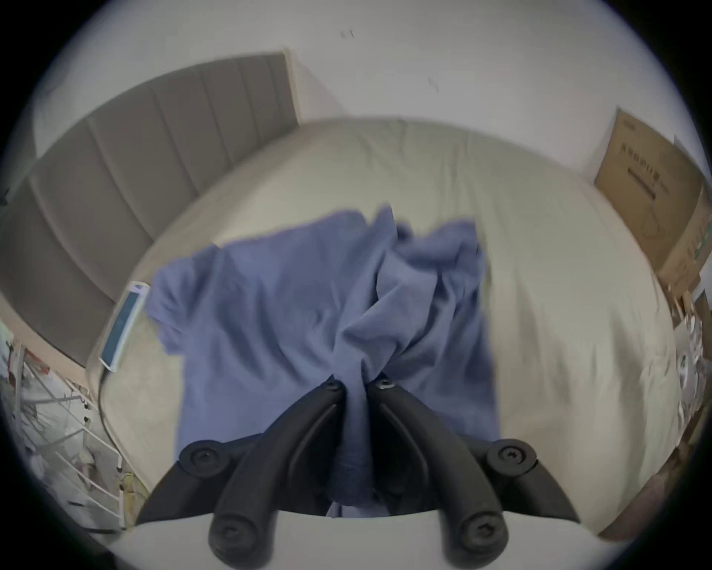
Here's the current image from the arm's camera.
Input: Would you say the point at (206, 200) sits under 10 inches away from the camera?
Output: no
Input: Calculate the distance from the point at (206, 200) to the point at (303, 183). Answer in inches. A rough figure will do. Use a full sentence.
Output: Measured in 3D, the distance from the point at (206, 200) to the point at (303, 183) is 10 inches.
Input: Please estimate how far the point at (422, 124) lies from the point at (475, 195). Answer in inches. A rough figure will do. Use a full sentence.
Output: Measured point to point, the point at (422, 124) and the point at (475, 195) are 24 inches apart.
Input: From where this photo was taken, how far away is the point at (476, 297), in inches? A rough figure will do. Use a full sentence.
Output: The distance from the camera to the point at (476, 297) comes out to 8 inches.
